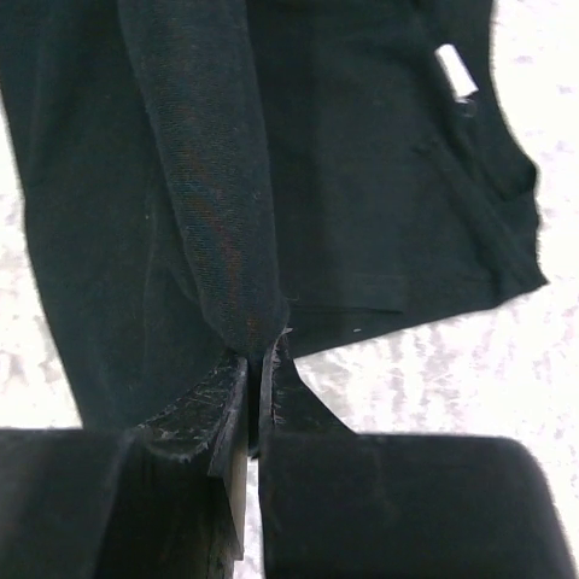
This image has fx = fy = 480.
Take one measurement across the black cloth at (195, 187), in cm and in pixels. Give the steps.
Physical size: about 28.8 cm
Opposite edges: (25, 219), (508, 131)
Apparent size = sqrt((508 - 25)^2 + (219 - 131)^2) = 491 px
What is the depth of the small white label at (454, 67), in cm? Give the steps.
Physical size: about 3.2 cm
Opposite edges: (445, 45), (467, 96)
Apparent size = sqrt((467 - 445)^2 + (96 - 45)^2) = 56 px
Depth = focal length * physical size / apparent size = 480 * 3.2 / 56 = 27.4 cm
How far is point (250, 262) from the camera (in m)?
0.13
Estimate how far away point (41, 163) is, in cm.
25.0
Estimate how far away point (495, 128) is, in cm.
28.7
